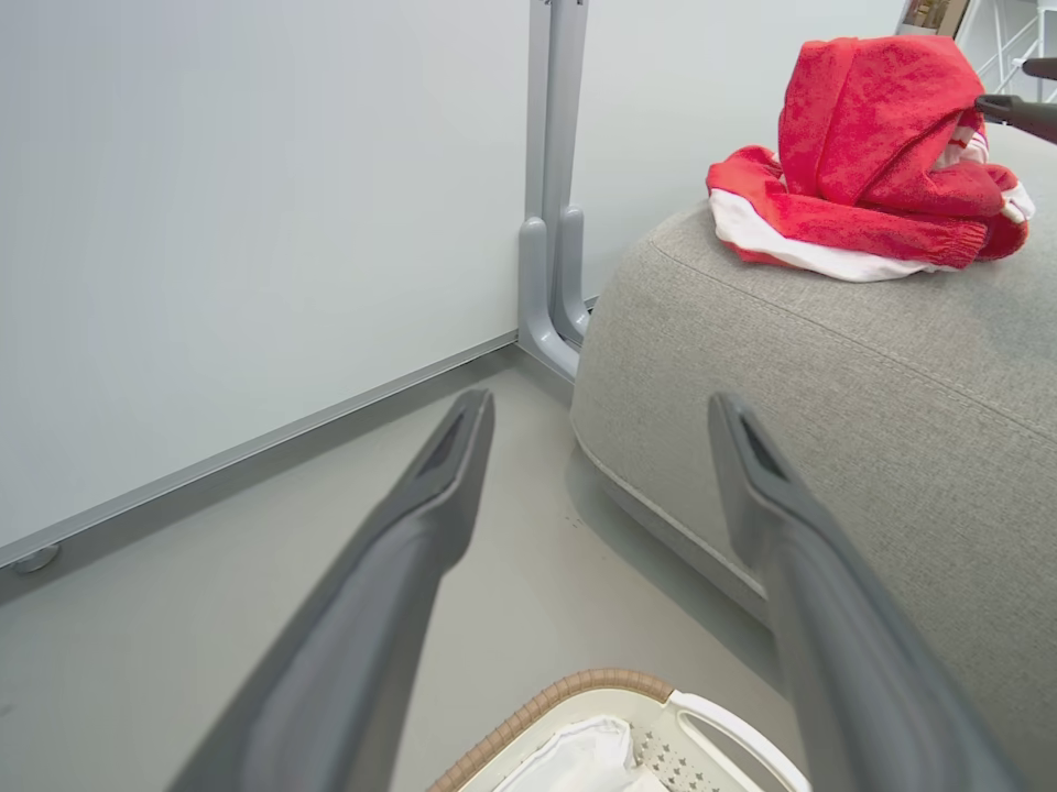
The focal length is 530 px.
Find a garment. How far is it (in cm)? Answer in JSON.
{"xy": [880, 201], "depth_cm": 36.9}
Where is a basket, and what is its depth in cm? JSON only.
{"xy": [607, 691], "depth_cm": 35.5}
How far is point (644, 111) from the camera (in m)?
0.717
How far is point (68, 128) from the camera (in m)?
0.344
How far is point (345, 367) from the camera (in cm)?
60.4
